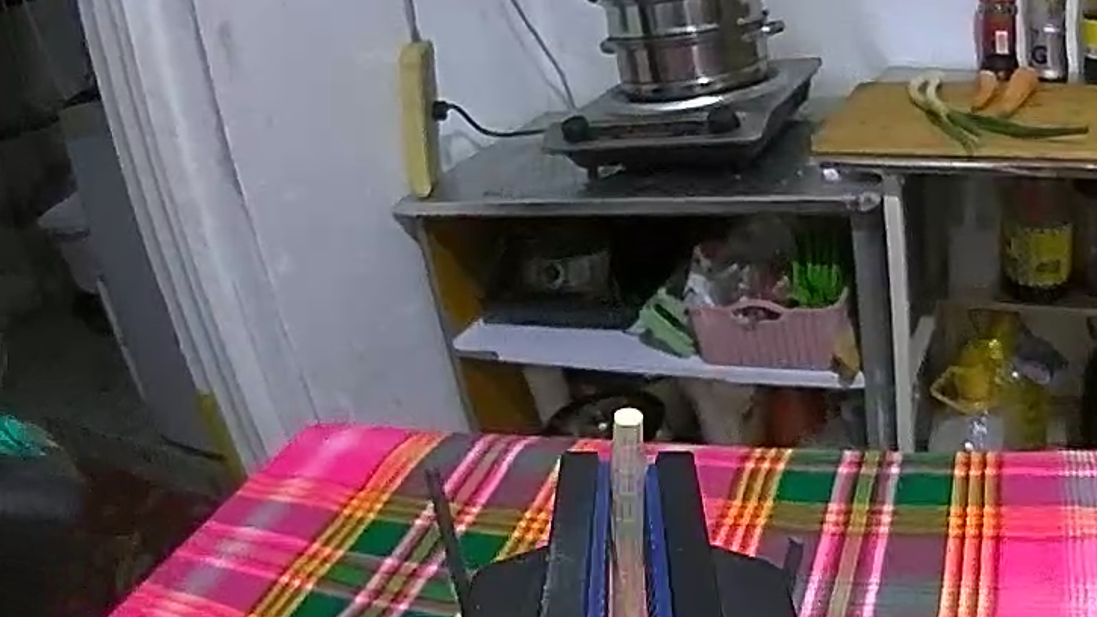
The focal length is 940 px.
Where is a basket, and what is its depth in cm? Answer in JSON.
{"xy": [736, 334], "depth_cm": 127.7}
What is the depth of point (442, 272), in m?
1.488
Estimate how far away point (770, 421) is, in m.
1.567
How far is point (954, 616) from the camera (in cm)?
44.4
